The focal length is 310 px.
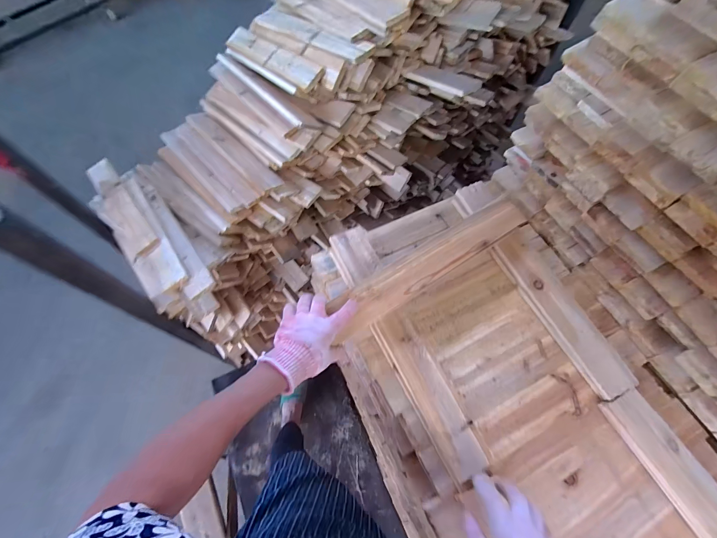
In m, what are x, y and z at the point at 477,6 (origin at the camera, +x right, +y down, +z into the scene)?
(0.310, -0.681, 0.798)

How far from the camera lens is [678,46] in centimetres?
39.5

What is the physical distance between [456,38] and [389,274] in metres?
0.754

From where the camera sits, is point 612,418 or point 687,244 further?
point 612,418

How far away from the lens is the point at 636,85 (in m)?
0.457

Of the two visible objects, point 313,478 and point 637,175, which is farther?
point 313,478

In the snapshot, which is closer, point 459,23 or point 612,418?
point 612,418

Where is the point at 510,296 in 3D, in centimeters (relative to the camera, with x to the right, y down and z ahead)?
(32.3, 5.9, 65.3)

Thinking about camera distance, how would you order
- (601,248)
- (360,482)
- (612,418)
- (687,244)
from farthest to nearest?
(360,482) > (601,248) > (612,418) > (687,244)

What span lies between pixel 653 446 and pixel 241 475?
116.2 centimetres

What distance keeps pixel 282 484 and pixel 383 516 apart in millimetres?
648

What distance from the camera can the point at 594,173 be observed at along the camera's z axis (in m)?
0.538

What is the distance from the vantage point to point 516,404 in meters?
0.570

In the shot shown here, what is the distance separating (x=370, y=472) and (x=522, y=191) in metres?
1.075

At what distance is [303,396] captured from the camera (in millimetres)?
1190

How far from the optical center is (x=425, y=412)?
537 millimetres

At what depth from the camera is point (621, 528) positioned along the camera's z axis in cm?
49.4

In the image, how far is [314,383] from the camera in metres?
1.217

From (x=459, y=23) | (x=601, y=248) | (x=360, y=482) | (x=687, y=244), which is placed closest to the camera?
(x=687, y=244)

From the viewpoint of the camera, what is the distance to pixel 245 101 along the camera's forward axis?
0.932 meters

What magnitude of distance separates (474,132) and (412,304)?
1.078 meters

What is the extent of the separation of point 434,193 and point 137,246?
4.049ft

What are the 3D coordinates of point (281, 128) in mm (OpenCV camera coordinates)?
(-212, -389, 850)
